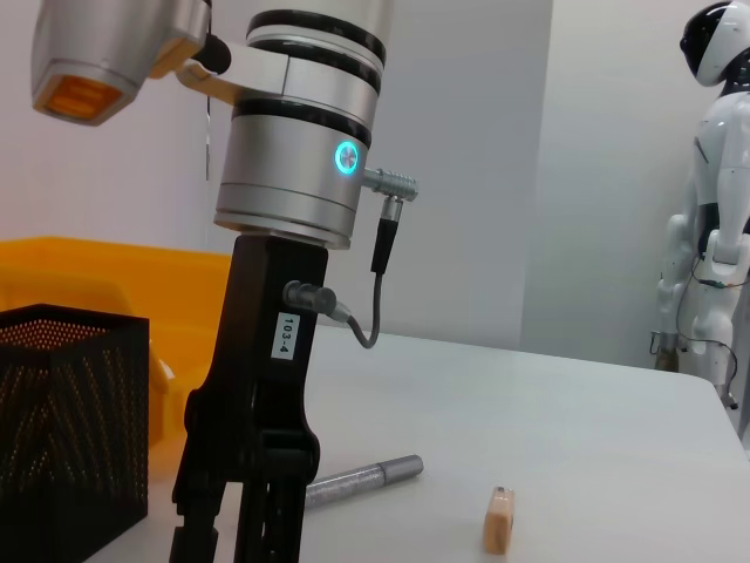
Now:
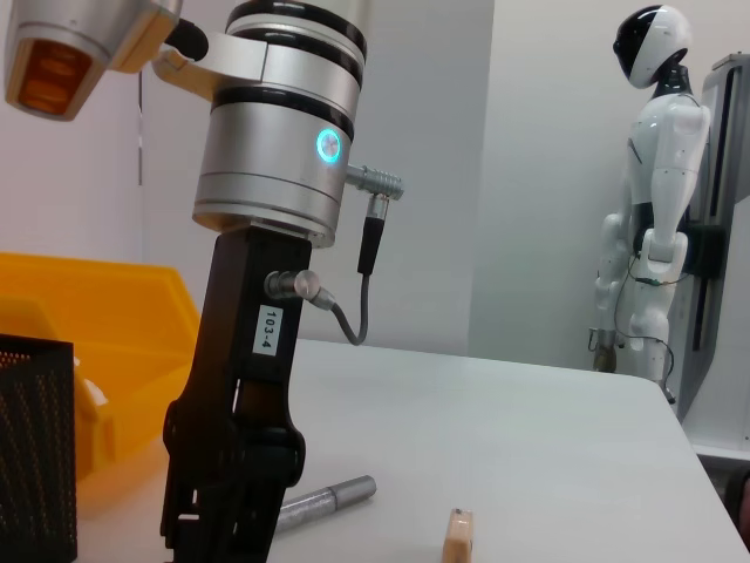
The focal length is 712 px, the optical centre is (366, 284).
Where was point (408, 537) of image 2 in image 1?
[452, 513]
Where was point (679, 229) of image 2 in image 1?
[745, 230]
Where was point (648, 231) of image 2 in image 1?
[713, 232]
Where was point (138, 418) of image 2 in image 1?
hidden
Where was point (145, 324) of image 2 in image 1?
[211, 308]
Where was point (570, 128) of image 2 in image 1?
[634, 126]
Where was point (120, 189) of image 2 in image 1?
[188, 184]
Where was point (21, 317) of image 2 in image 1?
[102, 296]
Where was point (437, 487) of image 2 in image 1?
[482, 469]
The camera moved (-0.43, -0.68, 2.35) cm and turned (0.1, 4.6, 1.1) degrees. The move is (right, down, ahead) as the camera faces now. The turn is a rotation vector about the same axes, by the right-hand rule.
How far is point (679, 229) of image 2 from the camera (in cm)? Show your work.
Match in image 1: (745, 230)
Lens distortion: small
Without the rotation = (745, 230) rotated by (-0.1, -4.6, -1.1) degrees = (673, 227)
Parallax in x = 673 − 679 = -6 px, too small to triangulate
Depth ≈ 185.8 cm
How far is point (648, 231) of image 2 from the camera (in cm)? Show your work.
Match in image 1: (713, 232)
Lens distortion: small
Without the rotation = (713, 232) rotated by (-0.1, -4.6, -1.1) degrees = (644, 229)
Parallax in x = 644 − 648 = -4 px, too small to triangulate
Depth ≈ 179.6 cm
